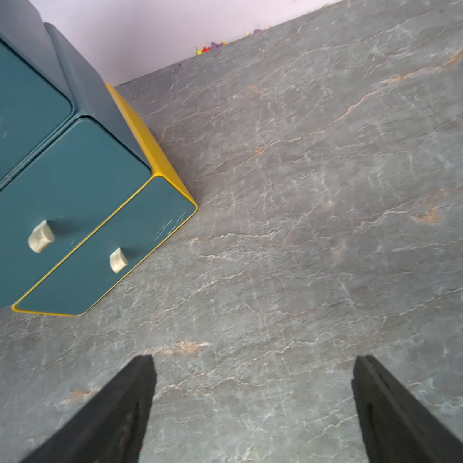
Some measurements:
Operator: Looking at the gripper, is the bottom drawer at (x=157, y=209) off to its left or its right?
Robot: left
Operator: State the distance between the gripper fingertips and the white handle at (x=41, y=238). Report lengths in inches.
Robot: 8 inches
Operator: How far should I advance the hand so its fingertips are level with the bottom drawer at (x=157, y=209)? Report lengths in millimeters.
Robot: 179 millimeters
